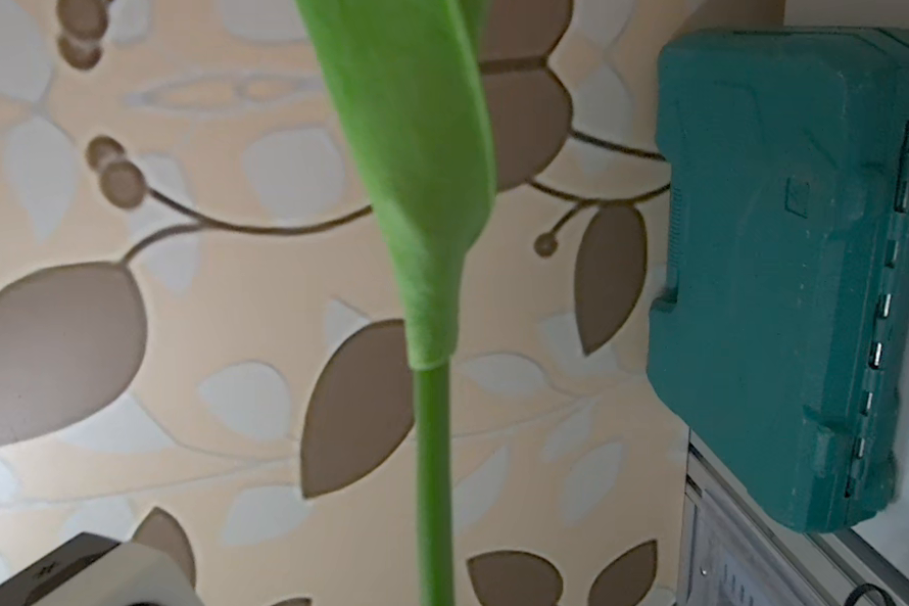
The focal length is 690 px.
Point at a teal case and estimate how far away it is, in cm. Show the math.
Location: (803, 121)
Edges: (795, 529), (814, 29)
Span in the image = √((814 - 795)² + (529 - 29)²) = 500 px
Actual span ≈ 23.8 cm
Distance = focal length × actual span / span in the image = 690 × 23.8 / 500 = 32.8 cm
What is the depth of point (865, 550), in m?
0.40
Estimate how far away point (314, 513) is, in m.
0.54
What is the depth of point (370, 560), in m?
0.57
